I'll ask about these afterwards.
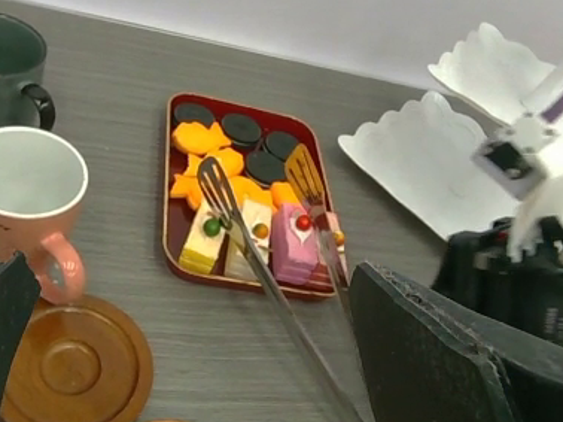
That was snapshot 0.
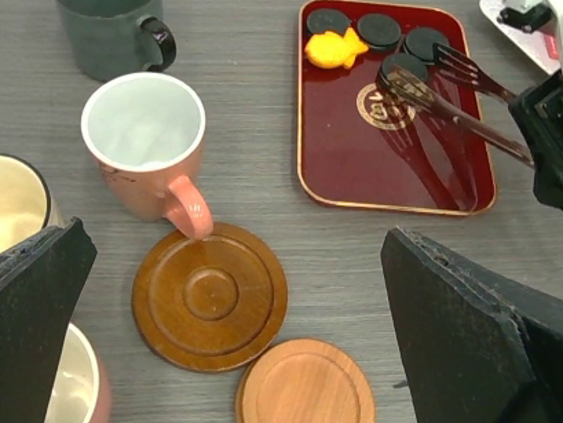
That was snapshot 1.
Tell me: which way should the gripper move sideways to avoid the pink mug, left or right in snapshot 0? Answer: right
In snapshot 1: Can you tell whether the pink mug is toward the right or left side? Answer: left
